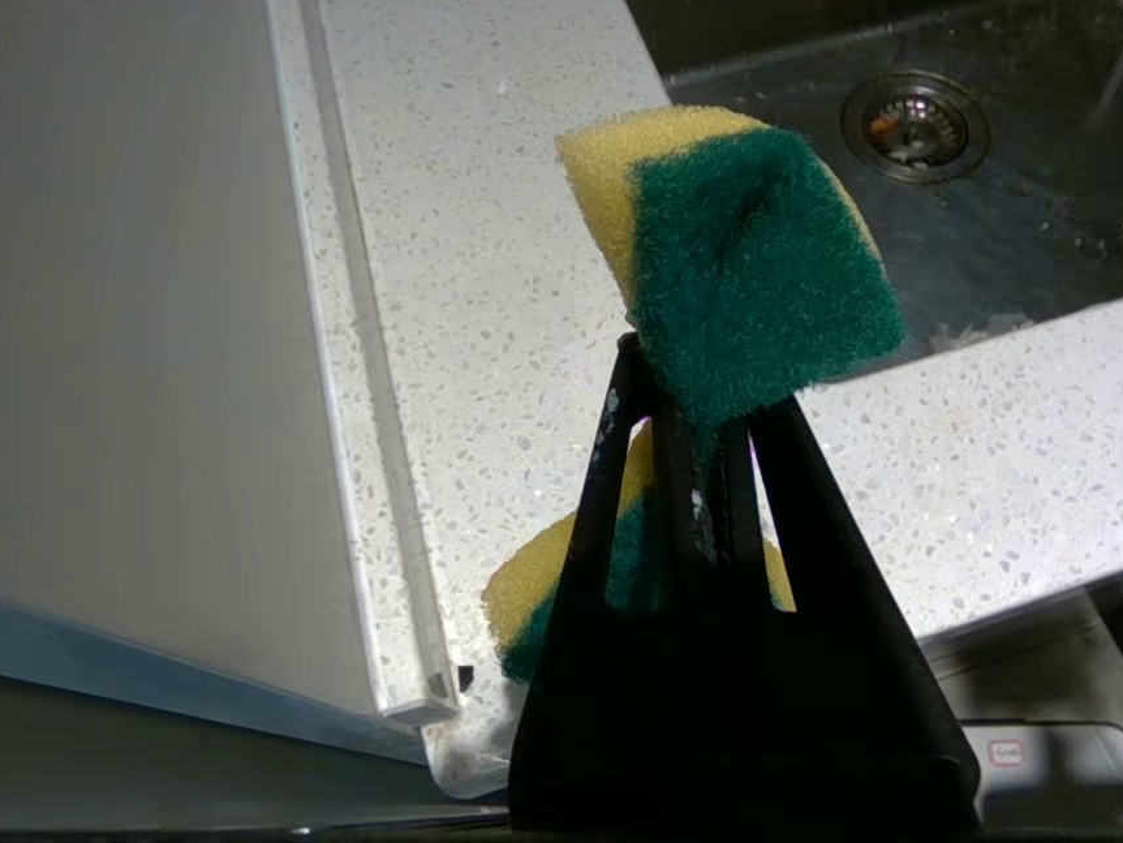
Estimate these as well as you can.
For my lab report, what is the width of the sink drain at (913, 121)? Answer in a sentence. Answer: Width-wise, the sink drain at (913, 121) comes in at 4.7 in.
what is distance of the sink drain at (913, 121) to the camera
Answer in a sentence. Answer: The distance between the lens and the sink drain at (913, 121) is 27.4 in.
